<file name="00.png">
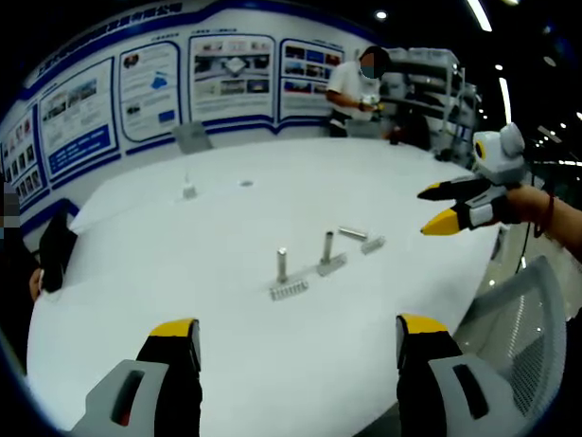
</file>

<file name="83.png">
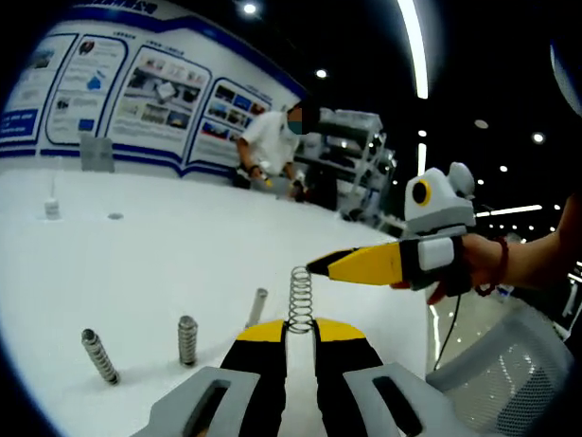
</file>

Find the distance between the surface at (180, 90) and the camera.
I'd estimate 61.2 inches.

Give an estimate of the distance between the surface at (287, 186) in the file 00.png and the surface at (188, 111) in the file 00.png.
Around 72.4 inches, point to point.

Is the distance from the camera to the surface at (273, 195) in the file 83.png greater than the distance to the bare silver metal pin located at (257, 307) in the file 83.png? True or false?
True.

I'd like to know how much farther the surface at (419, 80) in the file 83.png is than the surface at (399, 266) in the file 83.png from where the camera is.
53.2 inches more distance.

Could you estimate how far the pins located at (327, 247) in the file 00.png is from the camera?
Depth: 11.8 inches.

